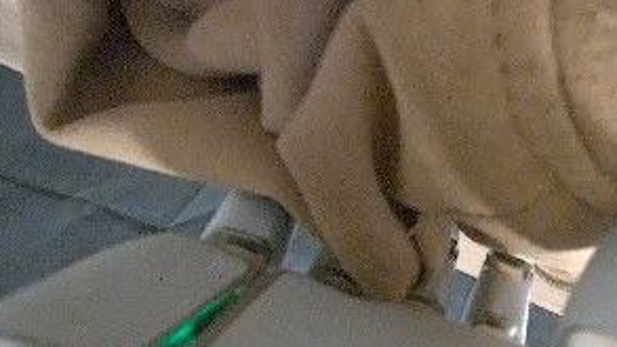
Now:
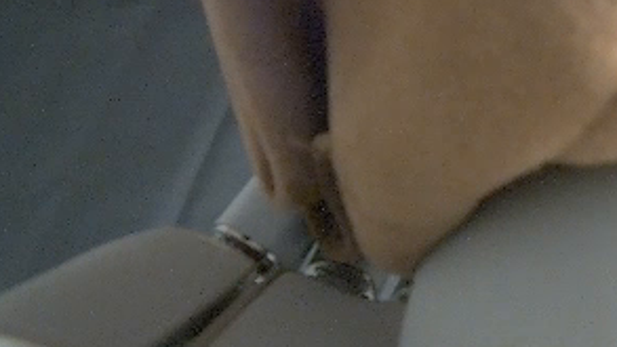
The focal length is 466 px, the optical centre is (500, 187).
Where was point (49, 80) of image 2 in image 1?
out of view
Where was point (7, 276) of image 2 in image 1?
out of view
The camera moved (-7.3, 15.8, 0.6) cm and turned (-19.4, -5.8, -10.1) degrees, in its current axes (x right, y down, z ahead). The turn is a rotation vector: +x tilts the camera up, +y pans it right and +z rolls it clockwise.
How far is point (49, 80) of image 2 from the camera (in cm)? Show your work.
Match in image 1: out of view, so can't triangulate
Depth ~ 53.5 cm
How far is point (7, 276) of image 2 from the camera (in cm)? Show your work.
Match in image 1: out of view, so can't triangulate
Depth ~ 57.2 cm
